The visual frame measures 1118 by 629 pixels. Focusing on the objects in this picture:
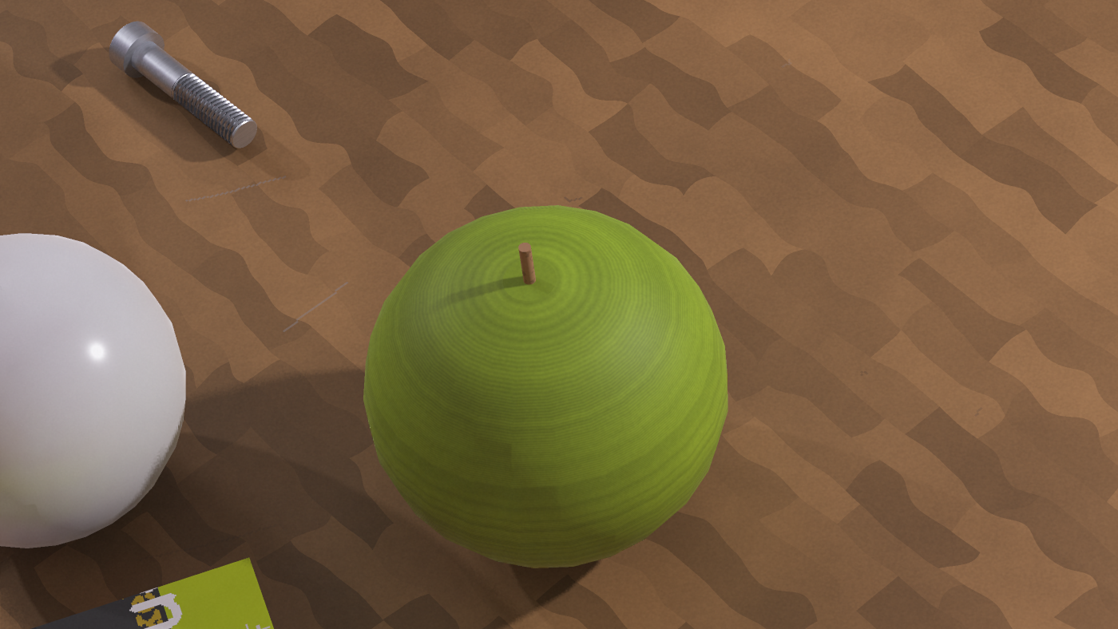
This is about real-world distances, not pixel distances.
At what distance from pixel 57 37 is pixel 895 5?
8.02 inches

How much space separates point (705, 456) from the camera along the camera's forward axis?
71.8 centimetres

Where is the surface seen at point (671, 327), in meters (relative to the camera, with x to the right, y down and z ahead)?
(0.023, 0.003, 0.706)

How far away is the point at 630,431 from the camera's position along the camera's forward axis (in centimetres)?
69.8

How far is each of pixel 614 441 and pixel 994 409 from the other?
10.4 centimetres

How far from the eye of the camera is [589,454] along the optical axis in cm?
69.6

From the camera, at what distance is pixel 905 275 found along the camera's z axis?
785 mm

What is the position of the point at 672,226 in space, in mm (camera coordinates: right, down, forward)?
(26, -20, 800)

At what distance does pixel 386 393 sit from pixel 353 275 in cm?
9.3

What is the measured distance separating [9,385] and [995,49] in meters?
0.26

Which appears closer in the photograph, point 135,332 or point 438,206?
point 135,332

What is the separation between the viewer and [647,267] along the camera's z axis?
711 millimetres

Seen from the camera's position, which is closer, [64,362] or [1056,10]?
[64,362]

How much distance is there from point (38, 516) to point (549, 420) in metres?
0.11

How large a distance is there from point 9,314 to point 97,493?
0.04 meters

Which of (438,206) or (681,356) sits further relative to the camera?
(438,206)

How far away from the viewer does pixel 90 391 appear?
2.348 ft

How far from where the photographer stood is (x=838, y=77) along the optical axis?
2.705 feet

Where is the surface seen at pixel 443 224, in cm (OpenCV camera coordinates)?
(-2.7, -2.1, 80.7)

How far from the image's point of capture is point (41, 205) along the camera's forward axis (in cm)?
82.2

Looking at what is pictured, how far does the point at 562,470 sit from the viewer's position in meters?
0.70
